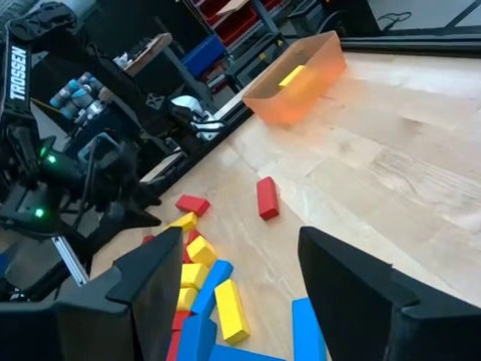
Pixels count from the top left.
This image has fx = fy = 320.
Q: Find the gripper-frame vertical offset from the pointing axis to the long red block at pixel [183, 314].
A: down: 248 mm
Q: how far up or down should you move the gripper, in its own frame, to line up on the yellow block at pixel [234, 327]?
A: down: 214 mm
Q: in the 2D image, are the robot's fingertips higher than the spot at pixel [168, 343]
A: yep
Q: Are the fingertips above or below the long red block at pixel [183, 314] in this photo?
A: above
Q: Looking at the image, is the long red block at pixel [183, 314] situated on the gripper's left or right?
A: left
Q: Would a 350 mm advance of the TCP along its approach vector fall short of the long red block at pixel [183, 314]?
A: nope
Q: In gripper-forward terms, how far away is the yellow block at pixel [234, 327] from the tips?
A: 176 mm
